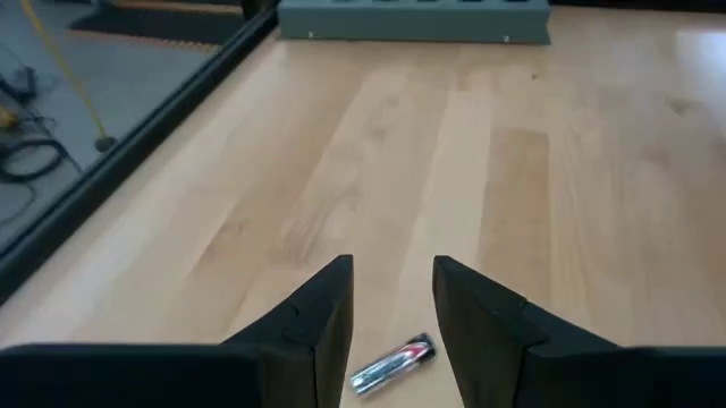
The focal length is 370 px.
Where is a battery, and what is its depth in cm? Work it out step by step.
Pixel: (393, 365)
Opposite edges: (353, 389), (432, 341)
Span in pixels = √((432 - 353)² + (389 - 341)²) = 92 px
Actual span ≈ 5.2 cm
Depth = focal length · actual span / span in pixels = 370 · 5.2 / 92 = 20.9 cm
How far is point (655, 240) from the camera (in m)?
0.26
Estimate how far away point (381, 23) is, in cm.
45.4
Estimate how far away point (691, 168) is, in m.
0.30
